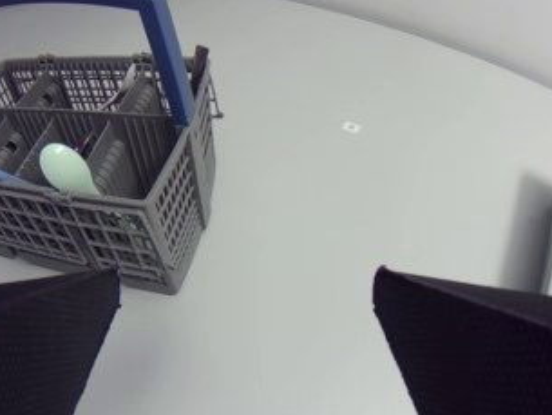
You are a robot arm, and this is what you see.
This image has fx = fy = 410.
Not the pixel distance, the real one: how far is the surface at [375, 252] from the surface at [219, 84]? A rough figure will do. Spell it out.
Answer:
two hundred seventy-nine millimetres
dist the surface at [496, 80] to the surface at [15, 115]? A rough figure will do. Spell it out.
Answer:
five hundred eighty-two millimetres
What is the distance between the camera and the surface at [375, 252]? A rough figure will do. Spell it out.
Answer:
three hundred thirty-seven millimetres
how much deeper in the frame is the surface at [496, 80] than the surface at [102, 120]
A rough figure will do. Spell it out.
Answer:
two hundred thirty-nine millimetres
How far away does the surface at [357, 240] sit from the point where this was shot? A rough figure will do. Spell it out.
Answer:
three hundred forty-four millimetres
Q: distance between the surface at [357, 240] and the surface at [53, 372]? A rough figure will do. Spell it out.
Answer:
two hundred ninety-six millimetres
